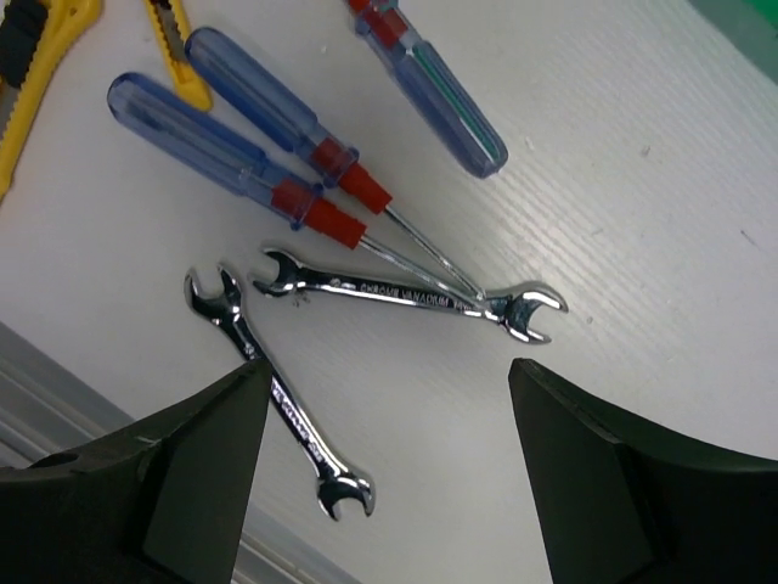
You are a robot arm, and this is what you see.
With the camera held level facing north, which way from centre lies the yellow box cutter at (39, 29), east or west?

West

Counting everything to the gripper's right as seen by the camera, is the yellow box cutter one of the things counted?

No

